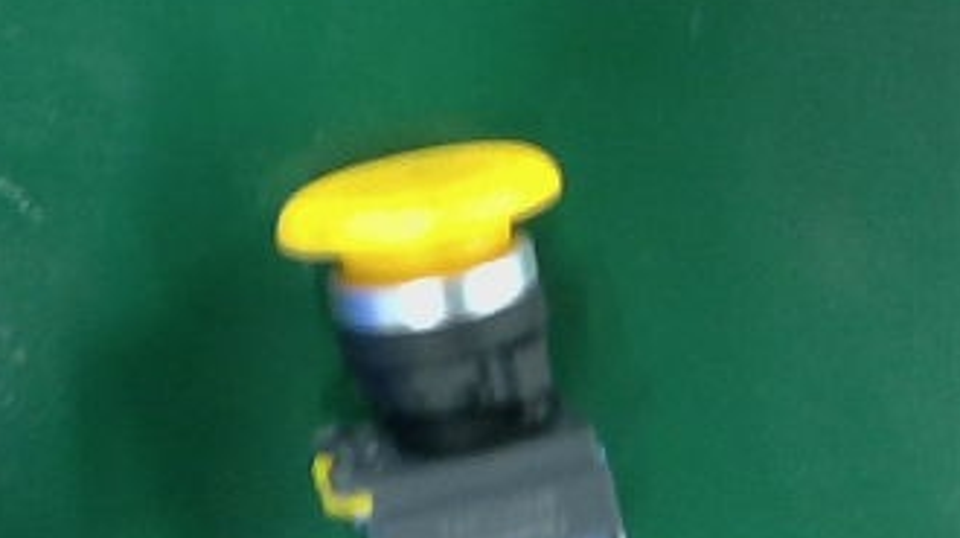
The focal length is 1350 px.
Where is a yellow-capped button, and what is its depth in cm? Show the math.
Location: (434, 210)
Endpoints: (277, 238), (561, 191)
Apparent size = sqrt((561 - 277)^2 + (238 - 191)^2) = 288 px
True size: about 4.3 cm
Distance from the camera = focal length * true size / apparent size = 1350 * 4.3 / 288 = 20.2 cm
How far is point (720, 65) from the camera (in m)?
0.206
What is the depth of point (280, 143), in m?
0.200
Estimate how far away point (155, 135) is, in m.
0.198
